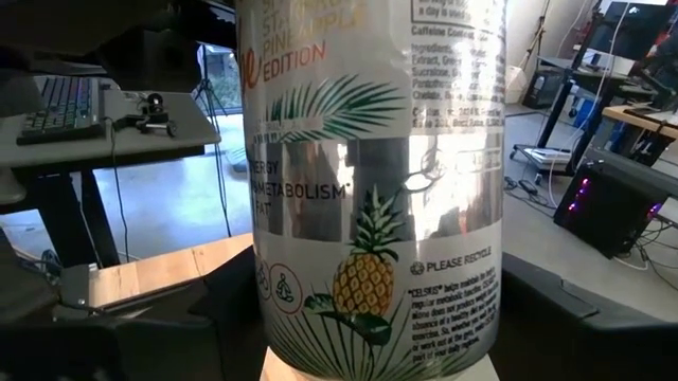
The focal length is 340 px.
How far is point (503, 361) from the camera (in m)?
0.081
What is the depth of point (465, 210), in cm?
6.7
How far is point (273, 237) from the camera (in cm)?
7.0
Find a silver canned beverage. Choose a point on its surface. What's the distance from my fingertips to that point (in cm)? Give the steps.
Where the fingertips would meet: at (379, 248), depth ≈ 10.9 cm
Silver canned beverage: at (373, 74), depth ≈ 6.0 cm
Ahead = object depth − fingertip depth = 6.0 − 10.9 = -4.9 cm
Right of the fingertips ≈ -0.6 cm
Down from the fingertips ≈ -3.9 cm
Straight-line distance = √(ahead² + right² + down²) = √((-4.9)² + (-0.6)² + (-3.9)²) = 6.3 cm
